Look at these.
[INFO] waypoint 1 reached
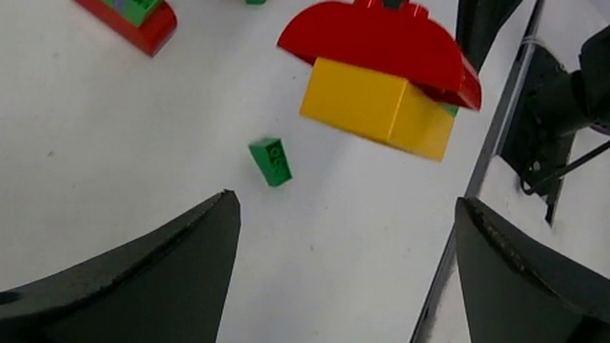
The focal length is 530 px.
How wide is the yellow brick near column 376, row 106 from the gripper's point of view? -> Maybe 2.0 cm.
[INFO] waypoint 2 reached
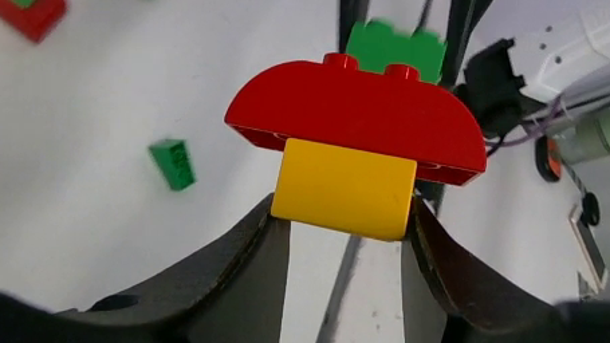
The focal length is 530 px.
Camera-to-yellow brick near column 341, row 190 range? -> The camera is 12.0 cm from the yellow brick near column 341, row 190.
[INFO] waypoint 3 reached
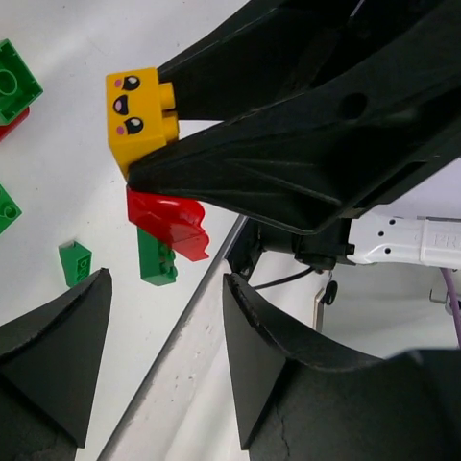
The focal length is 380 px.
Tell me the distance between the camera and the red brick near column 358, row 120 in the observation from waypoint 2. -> About 12.2 cm from the camera.
